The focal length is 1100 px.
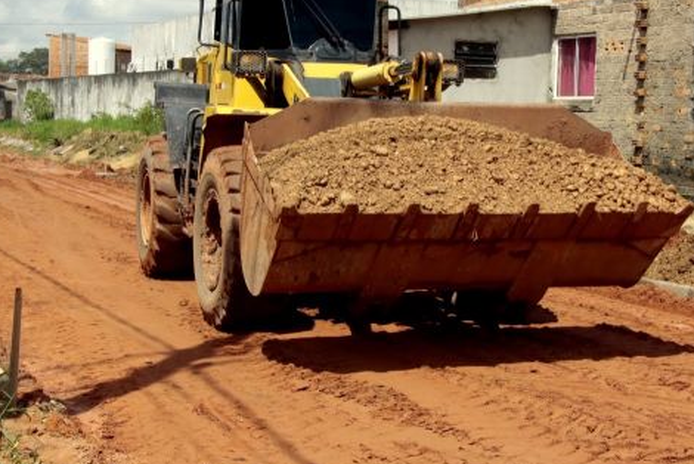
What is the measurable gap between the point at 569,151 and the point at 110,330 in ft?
12.4

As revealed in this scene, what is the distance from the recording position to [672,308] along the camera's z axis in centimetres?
1007

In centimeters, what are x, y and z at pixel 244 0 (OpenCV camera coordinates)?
(-88, -199, 939)

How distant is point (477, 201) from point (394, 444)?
5.78 ft

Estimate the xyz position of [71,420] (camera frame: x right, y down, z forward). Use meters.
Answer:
(-1.54, 1.05, 6.17)

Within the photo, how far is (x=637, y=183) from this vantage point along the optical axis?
7.37 m

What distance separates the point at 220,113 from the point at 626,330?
142 inches

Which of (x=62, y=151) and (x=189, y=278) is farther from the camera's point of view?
(x=62, y=151)

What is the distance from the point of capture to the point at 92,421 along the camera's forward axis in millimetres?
6259

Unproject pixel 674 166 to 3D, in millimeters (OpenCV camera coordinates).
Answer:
(4754, -959, 16133)

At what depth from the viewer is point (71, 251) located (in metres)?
13.0

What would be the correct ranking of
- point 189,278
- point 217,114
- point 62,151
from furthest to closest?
point 62,151
point 189,278
point 217,114

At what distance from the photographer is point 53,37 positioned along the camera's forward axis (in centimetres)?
6150

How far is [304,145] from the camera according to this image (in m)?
7.24

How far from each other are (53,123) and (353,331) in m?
33.3

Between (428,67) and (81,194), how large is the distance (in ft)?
44.5

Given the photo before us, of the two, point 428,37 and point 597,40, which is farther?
point 428,37

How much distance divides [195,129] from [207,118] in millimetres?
1279

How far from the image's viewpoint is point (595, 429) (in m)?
5.93

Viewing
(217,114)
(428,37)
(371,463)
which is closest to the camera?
(371,463)

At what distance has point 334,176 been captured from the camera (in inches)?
266

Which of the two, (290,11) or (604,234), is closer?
(604,234)

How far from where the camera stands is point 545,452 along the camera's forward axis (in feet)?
18.4
